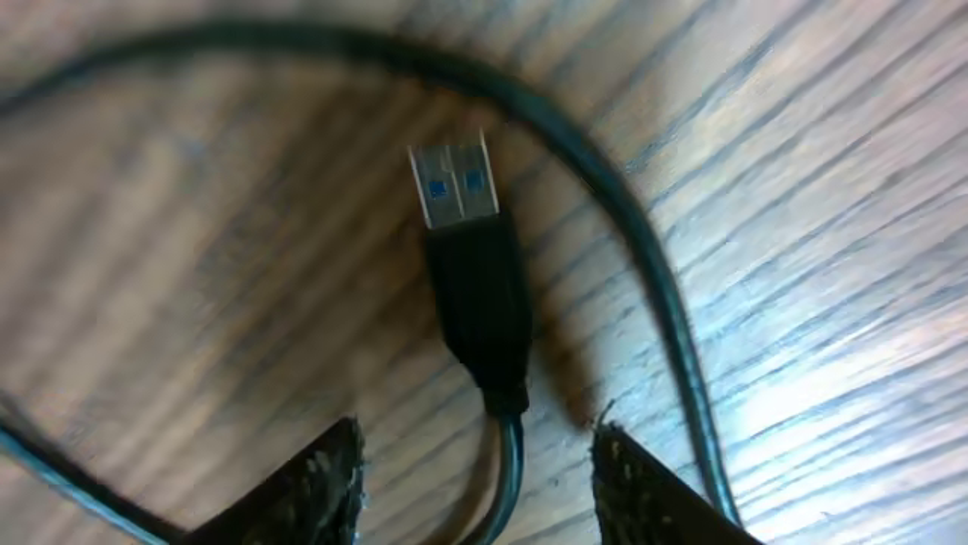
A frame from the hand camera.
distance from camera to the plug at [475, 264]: 3 inches.
